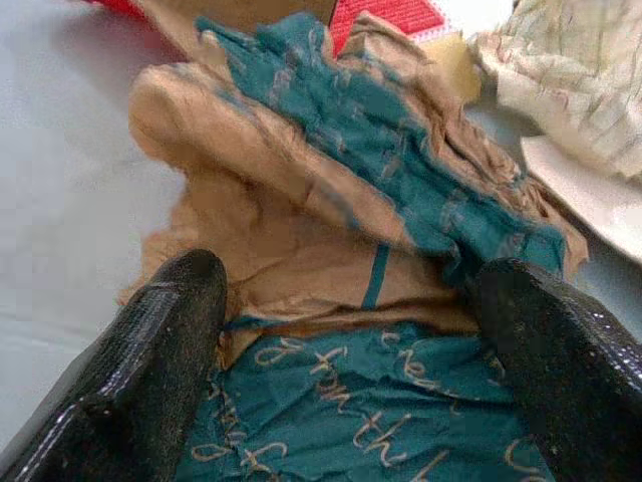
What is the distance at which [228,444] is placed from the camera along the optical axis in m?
0.086

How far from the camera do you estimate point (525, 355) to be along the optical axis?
0.080m

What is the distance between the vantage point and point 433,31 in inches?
7.32

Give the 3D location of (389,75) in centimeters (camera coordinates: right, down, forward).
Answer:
(1.8, -4.5, 10.9)

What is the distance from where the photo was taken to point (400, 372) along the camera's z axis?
92 millimetres

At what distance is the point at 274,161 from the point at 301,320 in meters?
0.037

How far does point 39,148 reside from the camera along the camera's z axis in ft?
0.431

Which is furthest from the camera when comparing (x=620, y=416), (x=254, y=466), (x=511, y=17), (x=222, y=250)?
(x=511, y=17)

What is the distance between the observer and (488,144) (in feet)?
0.395

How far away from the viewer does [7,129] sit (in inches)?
5.27

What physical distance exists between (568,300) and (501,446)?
37 mm

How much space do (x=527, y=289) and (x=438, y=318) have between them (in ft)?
0.083

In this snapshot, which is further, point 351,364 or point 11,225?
point 11,225

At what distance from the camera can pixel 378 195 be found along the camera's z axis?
0.095 m

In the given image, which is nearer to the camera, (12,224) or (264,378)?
(264,378)

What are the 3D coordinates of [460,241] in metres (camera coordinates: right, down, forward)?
(0.033, 0.000, 0.099)

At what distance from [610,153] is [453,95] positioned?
0.077 meters

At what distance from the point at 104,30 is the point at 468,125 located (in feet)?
0.518

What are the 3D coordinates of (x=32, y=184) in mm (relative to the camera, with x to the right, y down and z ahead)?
(-88, -18, 123)

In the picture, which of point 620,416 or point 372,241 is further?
point 372,241

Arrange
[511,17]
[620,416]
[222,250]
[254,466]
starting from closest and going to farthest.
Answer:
[620,416] < [254,466] < [222,250] < [511,17]

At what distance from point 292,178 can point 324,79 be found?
0.030 metres

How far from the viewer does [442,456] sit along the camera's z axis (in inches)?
3.39
